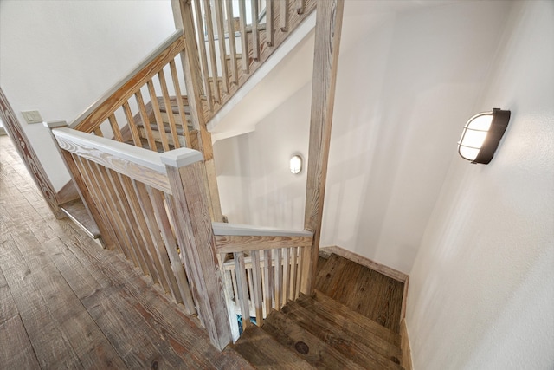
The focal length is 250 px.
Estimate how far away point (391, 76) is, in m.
2.285
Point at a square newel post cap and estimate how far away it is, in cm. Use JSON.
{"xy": [181, 157], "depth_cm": 87.9}
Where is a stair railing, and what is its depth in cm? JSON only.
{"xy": [153, 217], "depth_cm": 124.8}
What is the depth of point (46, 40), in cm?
247.7
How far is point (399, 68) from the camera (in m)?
2.225
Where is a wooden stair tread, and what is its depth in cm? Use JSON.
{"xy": [346, 318], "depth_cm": 225.9}
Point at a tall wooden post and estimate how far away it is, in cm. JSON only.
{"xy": [197, 240], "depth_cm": 104.7}
